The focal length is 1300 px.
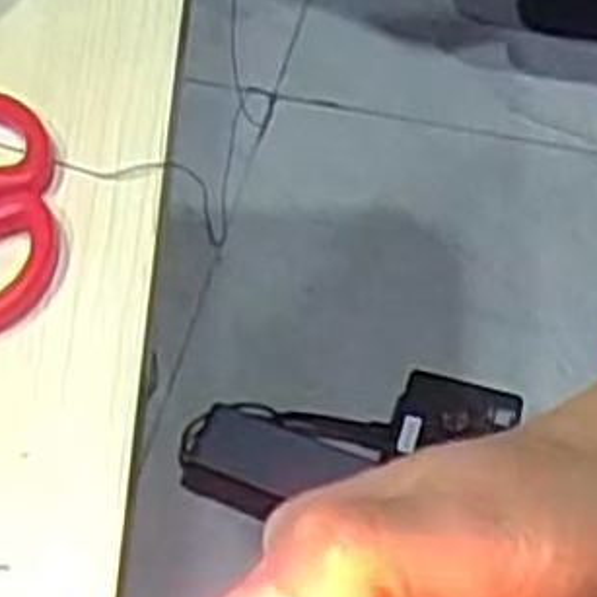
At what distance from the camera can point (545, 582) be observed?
0.23 metres

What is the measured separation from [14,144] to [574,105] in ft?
2.34

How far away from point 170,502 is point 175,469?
23 millimetres

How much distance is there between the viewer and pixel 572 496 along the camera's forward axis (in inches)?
9.68

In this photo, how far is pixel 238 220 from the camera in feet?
3.25

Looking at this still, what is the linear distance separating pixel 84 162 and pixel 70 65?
3.8 centimetres

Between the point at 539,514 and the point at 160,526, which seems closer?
the point at 539,514

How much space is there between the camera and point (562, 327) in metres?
0.95

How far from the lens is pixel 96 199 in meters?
0.40

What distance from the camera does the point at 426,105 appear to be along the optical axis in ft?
3.41

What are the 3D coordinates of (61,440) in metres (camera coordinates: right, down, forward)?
(-0.066, 0.040, 0.360)

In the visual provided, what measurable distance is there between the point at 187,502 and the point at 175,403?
7.6 cm

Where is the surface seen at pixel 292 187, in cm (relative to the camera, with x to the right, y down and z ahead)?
(-0.5, -8.5, 100.7)

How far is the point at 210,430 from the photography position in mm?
870

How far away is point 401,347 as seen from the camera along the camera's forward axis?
94.1 centimetres

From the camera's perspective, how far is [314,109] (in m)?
1.04

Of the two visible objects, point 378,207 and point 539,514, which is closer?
point 539,514

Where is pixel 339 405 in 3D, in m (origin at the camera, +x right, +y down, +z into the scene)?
(0.029, 0.076, 0.924)

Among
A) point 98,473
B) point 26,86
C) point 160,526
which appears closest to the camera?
point 98,473

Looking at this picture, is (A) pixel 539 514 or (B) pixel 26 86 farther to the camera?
(B) pixel 26 86

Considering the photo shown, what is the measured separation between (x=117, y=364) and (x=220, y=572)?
1.663ft

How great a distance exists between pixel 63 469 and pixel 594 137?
753 millimetres

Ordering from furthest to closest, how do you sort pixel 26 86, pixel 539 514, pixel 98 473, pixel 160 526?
1. pixel 160 526
2. pixel 26 86
3. pixel 98 473
4. pixel 539 514
